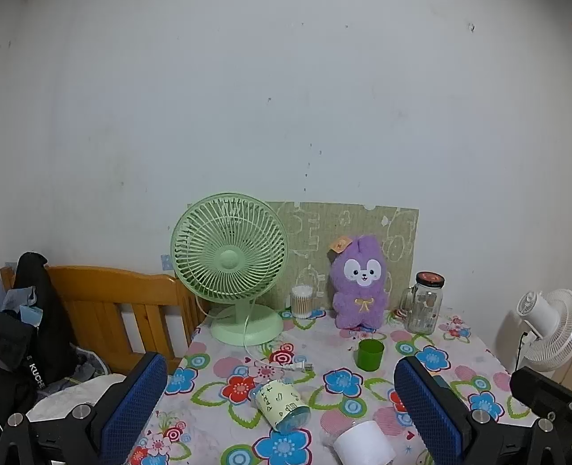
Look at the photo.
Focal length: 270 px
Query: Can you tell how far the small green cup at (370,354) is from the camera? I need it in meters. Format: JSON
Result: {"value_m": 0.452}
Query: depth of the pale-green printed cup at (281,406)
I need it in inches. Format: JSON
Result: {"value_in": 12.5}
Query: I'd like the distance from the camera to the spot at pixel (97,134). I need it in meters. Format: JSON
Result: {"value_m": 0.618}
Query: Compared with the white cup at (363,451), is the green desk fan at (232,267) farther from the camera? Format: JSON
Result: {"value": true}
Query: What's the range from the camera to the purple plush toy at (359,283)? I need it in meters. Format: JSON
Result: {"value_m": 0.610}
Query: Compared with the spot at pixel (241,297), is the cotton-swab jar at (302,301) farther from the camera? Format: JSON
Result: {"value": true}
